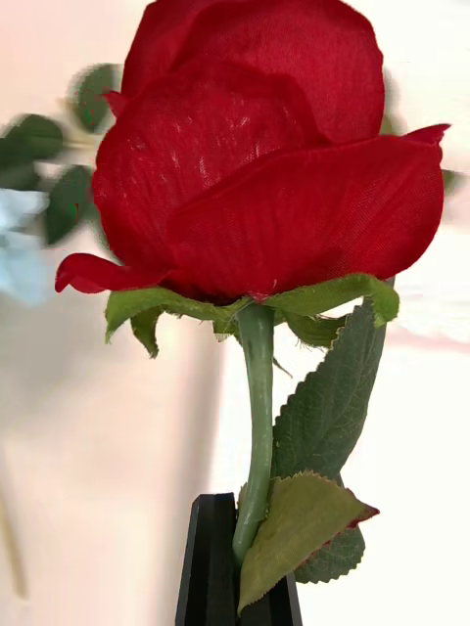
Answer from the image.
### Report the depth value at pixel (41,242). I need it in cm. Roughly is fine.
26 cm

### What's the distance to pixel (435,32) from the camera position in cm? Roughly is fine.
27 cm

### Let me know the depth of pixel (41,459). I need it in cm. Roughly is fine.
26 cm

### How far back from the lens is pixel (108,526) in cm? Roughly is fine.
26 cm

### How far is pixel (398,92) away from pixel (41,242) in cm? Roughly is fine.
27 cm

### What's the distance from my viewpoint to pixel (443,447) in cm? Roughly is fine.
25 cm

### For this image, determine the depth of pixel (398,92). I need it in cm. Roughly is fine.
27 cm

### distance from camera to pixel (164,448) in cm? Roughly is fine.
26 cm

